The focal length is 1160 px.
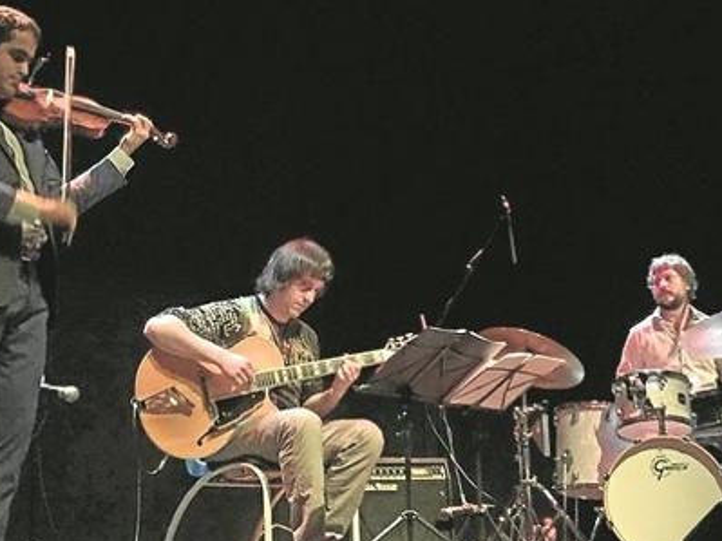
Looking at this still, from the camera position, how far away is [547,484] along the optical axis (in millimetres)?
6679

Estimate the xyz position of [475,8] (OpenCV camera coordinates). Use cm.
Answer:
(66, -153, 676)

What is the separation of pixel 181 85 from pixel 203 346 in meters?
1.73

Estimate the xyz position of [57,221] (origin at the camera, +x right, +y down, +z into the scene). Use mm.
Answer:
(-841, -135, 3212)

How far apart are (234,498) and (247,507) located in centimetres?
8

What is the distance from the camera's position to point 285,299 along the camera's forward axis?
4.78 meters

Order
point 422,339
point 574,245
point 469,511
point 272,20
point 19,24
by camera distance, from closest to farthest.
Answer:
point 19,24
point 422,339
point 469,511
point 272,20
point 574,245

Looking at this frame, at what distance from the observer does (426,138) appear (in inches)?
261

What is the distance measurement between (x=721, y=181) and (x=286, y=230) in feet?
9.65

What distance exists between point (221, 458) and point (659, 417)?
7.14 ft

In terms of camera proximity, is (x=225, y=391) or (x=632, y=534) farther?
(x=632, y=534)

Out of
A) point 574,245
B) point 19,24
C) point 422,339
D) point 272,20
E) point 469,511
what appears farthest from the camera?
point 574,245

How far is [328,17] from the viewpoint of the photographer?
627 cm

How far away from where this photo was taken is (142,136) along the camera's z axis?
12.4 ft

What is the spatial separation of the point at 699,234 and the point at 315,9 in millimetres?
2821

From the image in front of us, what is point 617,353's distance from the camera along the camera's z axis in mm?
7102

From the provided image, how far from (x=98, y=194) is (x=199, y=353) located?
37.9 inches

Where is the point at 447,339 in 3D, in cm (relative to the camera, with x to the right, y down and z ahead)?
(30, 24, 401)

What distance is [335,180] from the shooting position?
6.24 metres

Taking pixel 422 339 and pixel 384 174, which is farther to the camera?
pixel 384 174

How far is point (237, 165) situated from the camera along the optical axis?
579 cm

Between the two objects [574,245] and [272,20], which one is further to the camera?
[574,245]

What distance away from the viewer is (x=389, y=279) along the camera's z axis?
6.34 meters
